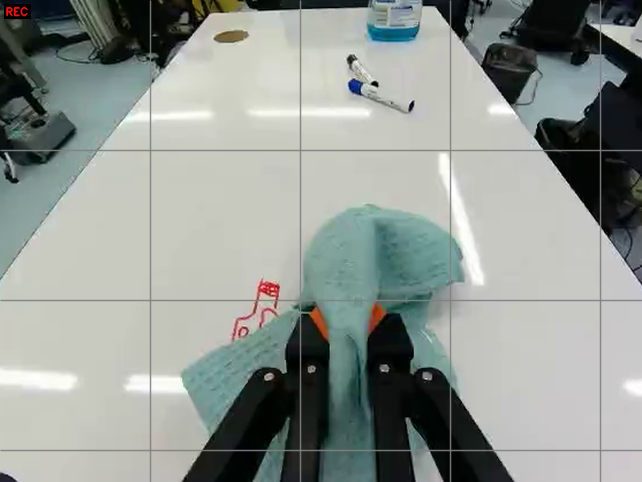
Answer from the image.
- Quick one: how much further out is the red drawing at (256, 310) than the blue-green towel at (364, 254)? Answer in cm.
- 7.1 centimeters
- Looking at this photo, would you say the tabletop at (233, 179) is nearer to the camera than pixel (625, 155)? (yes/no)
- yes
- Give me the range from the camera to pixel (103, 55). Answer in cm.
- 277.3 centimeters
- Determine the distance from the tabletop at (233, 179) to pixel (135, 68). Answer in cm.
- 315.5 centimeters
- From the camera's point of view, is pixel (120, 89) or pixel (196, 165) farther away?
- pixel (120, 89)
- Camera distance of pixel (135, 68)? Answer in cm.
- 268.4 centimeters
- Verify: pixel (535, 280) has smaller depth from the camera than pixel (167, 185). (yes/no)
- yes
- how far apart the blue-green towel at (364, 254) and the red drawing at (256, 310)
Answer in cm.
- 11.8 centimeters
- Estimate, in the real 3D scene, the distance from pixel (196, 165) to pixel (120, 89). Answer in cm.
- 275.4 centimeters
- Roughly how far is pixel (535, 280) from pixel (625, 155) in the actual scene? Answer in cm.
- 70.5 centimeters
